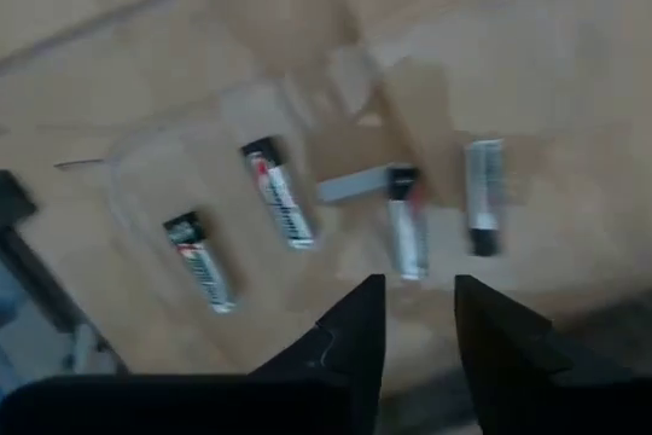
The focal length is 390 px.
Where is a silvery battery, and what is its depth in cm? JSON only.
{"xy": [184, 228], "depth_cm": 18.0}
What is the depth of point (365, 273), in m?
0.18
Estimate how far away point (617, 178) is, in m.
0.16
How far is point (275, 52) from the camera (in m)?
0.16
